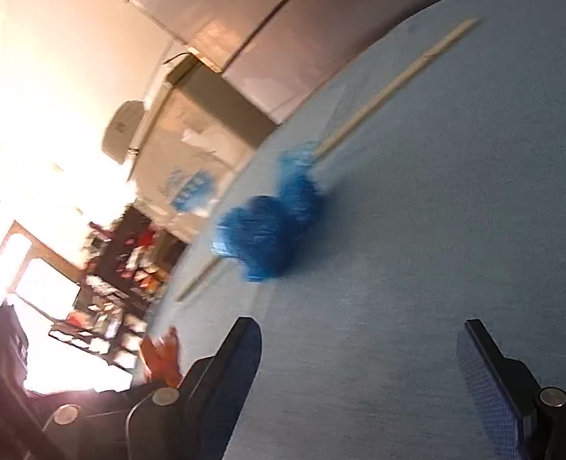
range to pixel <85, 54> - 2.1 meters
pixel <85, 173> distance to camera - 3.6 meters
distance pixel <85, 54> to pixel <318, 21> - 2.2 meters
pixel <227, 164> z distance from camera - 1.3 meters
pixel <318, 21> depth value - 0.6 meters
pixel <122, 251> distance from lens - 2.5 meters
